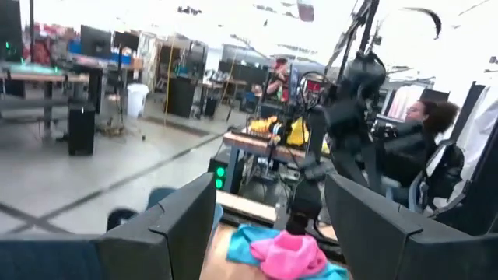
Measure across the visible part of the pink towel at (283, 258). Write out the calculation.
Actual span ≈ 14.2 cm
Edges: (260, 267), (318, 246)
Span in pixels = √((318 - 260)² + (267 - 246)²) = 62 px
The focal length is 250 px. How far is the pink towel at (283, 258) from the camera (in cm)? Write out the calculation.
Distance = focal length × actual span / span in pixels = 250 × 14.2 / 62 = 57.3 cm
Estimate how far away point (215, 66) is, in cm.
549.8
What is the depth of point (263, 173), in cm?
296.8
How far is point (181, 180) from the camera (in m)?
3.069
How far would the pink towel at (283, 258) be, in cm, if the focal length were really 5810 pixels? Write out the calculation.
Distance = focal length × actual span / span in pixels = 5810 × 14.2 / 62 = 1330.7 cm
